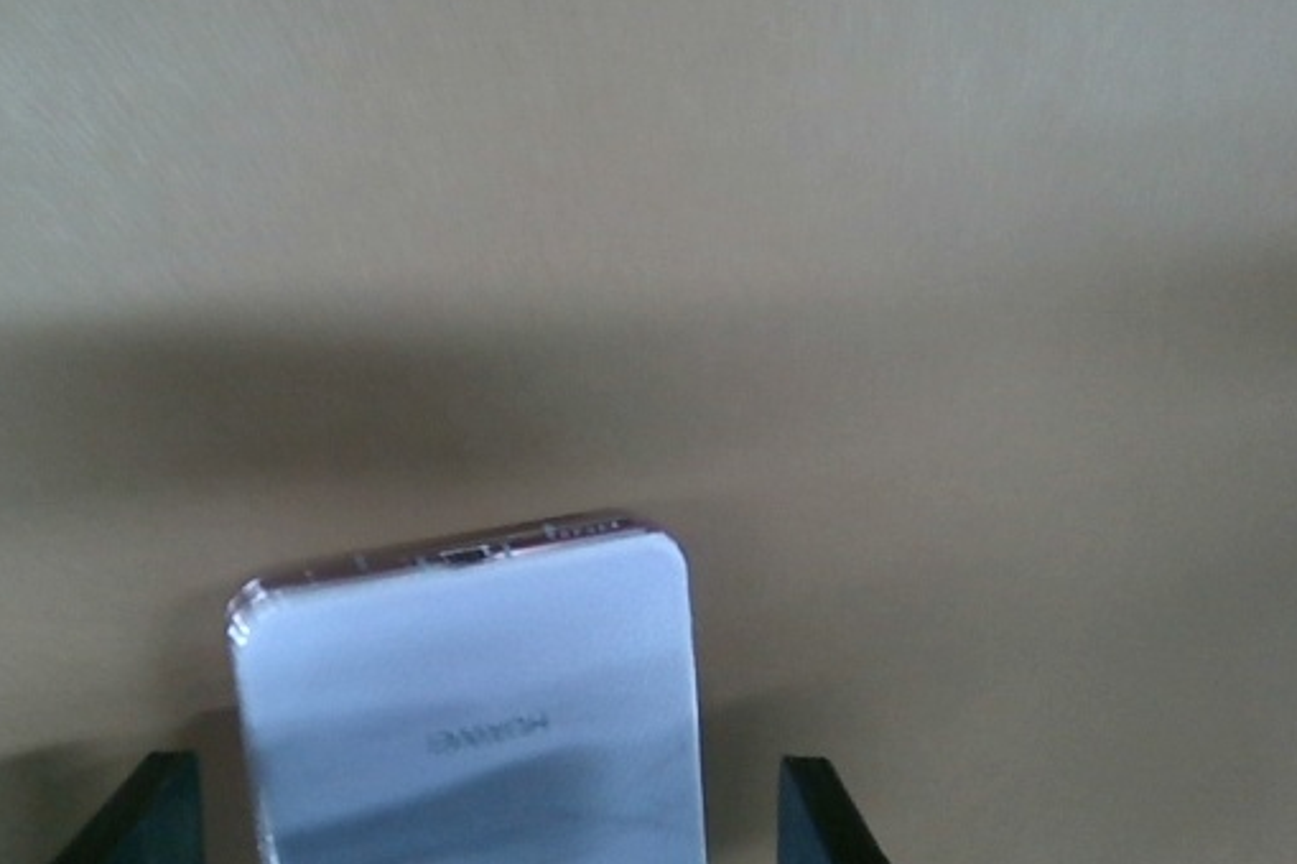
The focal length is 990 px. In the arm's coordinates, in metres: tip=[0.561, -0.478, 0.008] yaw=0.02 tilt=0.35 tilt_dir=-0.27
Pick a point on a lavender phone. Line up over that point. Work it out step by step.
Lavender phone: at (472, 768)
Where the gripper would land: (491, 779)
Gap right in the picture ≈ -0.006 m
Gap up in the picture ≈ 0.011 m
Picture right, in the arm's axes = (cos(yaw), sin(yaw)) = (cos(0.02), sin(0.02)) = (1.000, 0.020)
Picture up, in the arm's axes = (-sin(yaw), cos(yaw)) = (-0.020, 1.000)
Move = gap right × picture right + gap up × picture up = -0.006 × (1.000, 0.020) + 0.011 × (-0.020, 1.000) = (-0.006, 0.011) m
Goal = tip + move = (0.561, -0.478) + (-0.006, 0.011) = (0.555, -0.467) m
Distance to move = √((-0.006)² + 0.011²) = 0.013 m
Lined up before moving (within 0.02 m)? 0.013 < 0.02, so yes
